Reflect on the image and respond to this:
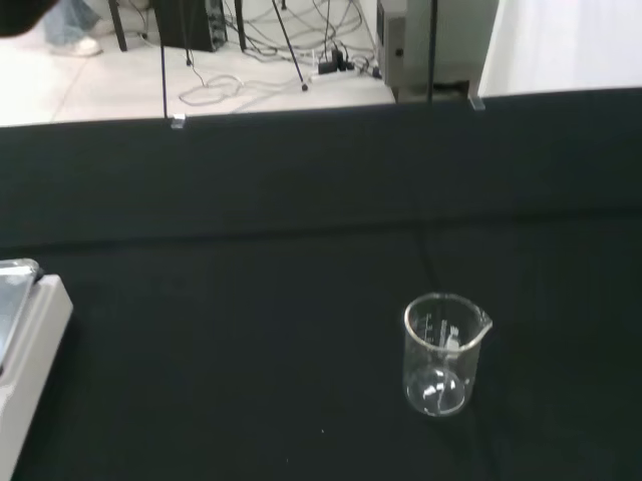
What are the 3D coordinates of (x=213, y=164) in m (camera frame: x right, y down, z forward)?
(-0.162, -0.113, 0.898)

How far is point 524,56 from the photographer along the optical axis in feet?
5.081

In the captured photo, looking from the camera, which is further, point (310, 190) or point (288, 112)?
point (288, 112)

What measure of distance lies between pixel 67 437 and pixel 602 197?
27.06 inches

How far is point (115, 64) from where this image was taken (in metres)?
3.020

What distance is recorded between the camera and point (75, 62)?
3.050 meters

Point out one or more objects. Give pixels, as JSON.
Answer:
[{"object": "beaker", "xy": [442, 353]}]

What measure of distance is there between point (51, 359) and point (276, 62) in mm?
2577

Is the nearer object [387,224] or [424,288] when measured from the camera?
[424,288]

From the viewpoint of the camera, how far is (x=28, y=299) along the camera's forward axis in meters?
0.610

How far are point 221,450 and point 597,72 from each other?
1.080m

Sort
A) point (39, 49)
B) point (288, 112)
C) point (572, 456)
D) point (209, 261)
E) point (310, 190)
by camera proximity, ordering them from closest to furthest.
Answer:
point (572, 456) < point (209, 261) < point (310, 190) < point (288, 112) < point (39, 49)

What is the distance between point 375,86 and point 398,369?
2.313 m

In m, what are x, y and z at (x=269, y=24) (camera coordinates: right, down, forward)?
(-0.298, -1.187, 3.361)

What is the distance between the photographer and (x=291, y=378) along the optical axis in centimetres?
59.7

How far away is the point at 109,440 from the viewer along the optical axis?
551 millimetres

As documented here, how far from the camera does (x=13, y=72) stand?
2974 millimetres

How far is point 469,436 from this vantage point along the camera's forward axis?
54.5 cm
